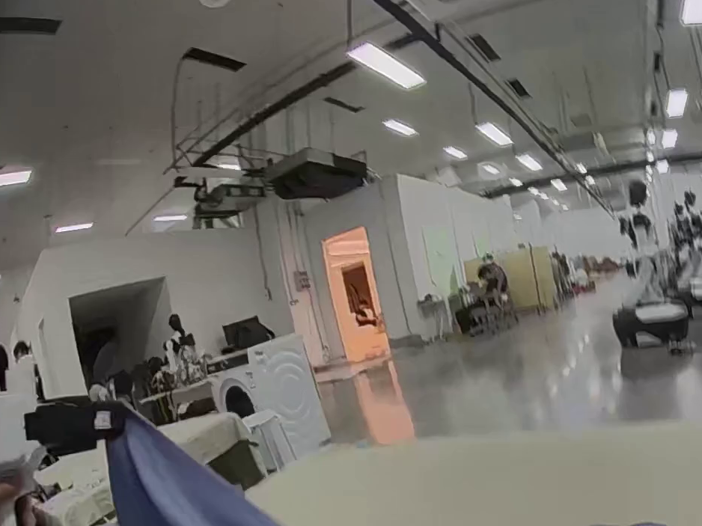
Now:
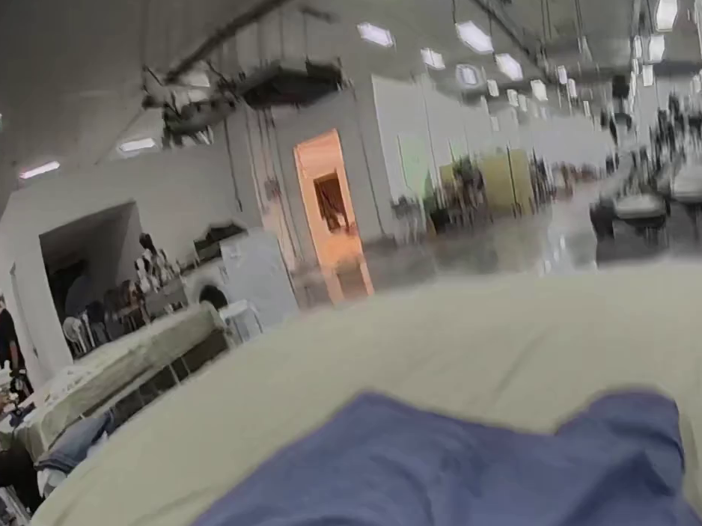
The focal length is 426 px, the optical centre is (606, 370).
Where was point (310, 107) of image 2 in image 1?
[338, 200]
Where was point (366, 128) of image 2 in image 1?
[392, 224]
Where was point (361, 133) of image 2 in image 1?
[388, 229]
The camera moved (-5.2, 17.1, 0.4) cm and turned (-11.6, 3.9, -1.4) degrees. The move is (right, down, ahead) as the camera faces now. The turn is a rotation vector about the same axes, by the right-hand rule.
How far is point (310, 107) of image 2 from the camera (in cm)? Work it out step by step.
In image 1: (338, 200)
Lens distortion: too large to triangulate
Estimated depth ≈ 533.5 cm
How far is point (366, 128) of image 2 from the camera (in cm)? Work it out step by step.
In image 1: (392, 224)
Lens distortion: too large to triangulate
Estimated depth ≈ 565.1 cm
